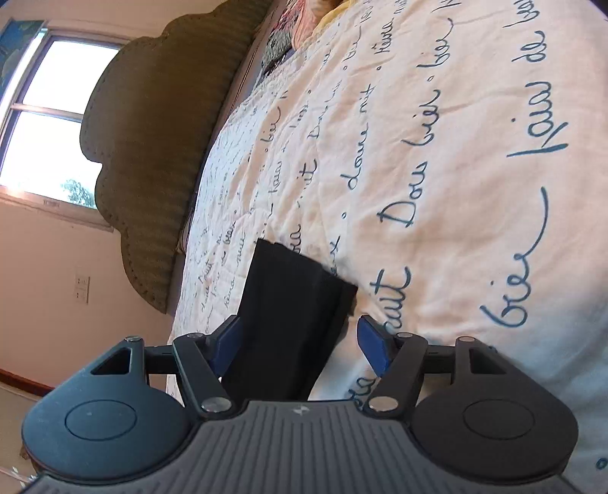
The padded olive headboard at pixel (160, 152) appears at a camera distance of 1.3 m.
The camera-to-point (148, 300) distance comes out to 1.4 m.
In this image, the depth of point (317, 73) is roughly 0.3 m.
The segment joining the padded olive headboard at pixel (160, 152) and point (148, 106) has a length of 0.3 m.
